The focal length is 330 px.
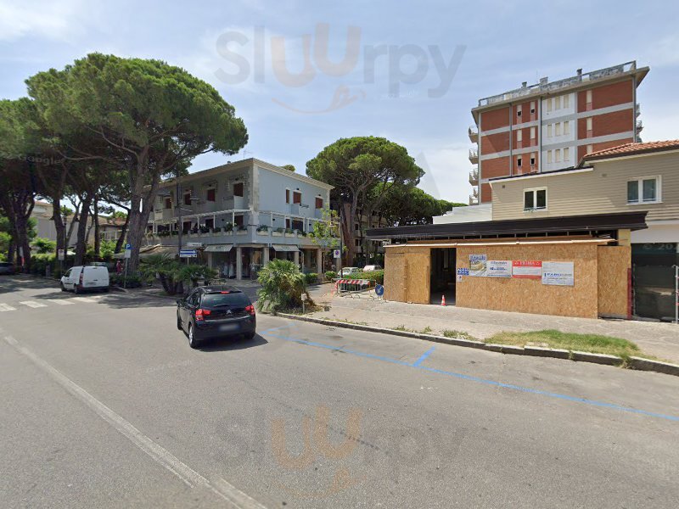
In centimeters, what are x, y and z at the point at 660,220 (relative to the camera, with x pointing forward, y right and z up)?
(1517, 1457, 156)

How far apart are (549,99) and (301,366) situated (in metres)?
46.6

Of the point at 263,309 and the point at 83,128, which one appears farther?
the point at 83,128

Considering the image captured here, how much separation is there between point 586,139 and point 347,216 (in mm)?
29129

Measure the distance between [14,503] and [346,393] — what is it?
3.79 metres

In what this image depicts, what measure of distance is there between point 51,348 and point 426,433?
30.2ft

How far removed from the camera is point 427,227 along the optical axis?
594 inches

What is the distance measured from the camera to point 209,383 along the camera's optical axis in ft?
18.7

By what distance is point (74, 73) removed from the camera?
20422 millimetres

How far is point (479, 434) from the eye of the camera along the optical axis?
4.02 m

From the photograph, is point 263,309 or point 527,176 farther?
point 527,176

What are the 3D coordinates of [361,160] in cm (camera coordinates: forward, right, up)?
(3519, 228, 987)

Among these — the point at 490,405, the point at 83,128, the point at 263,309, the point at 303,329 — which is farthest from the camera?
the point at 83,128

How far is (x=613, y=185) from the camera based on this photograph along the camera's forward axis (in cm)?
1616

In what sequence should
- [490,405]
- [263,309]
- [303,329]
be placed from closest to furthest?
[490,405], [303,329], [263,309]

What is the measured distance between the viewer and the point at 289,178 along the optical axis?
112 feet

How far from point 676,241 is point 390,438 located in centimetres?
1864

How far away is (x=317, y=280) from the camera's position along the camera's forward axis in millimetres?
27172

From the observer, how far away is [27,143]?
23.1m

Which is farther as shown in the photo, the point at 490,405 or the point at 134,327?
the point at 134,327

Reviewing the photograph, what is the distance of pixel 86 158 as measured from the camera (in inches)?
961

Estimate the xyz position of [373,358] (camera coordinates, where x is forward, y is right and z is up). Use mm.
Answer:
(7289, 731, -2266)

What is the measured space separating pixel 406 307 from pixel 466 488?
10.9 metres
